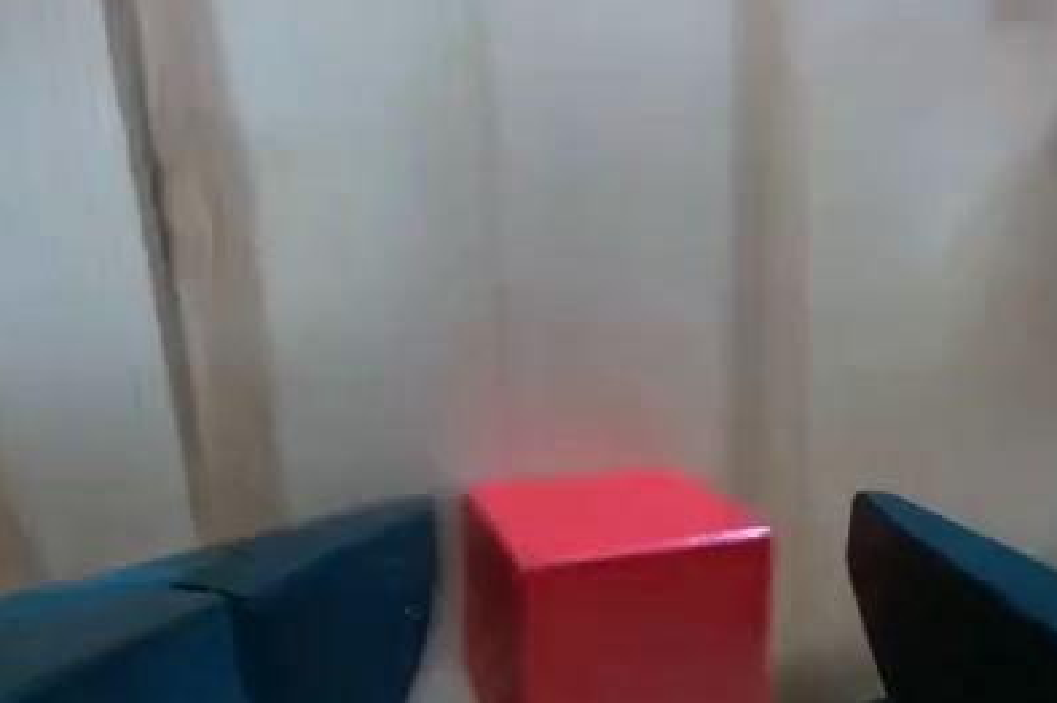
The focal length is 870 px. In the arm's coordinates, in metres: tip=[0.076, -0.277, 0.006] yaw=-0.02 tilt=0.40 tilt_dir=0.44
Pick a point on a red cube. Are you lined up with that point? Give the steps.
Red cube: at (618, 618)
Where the gripper would land: (644, 536)
Offset right in the picture ≈ -0.012 m
Offset up in the picture ≈ -0.001 m
Picture right, in the arm's axes = (cos(yaw), sin(yaw)) = (cos(-0.02), sin(-0.02)) = (1.000, -0.020)
Picture up, in the arm's axes = (-sin(yaw), cos(yaw)) = (0.020, 1.000)
Move = offset right · picture right + offset up · picture up = -0.012 · (1.000, -0.020) + (-0.001) · (0.020, 1.000) = (-0.012, -0.001) m
Goal = tip + move = (0.076, -0.277) + (-0.012, -0.001) = (0.064, -0.278) m
Length of the move = √((-0.012)² + (-0.001)²) = 0.012 m
Lined up (within 0.02 m)? 0.012 < 0.02, so yes
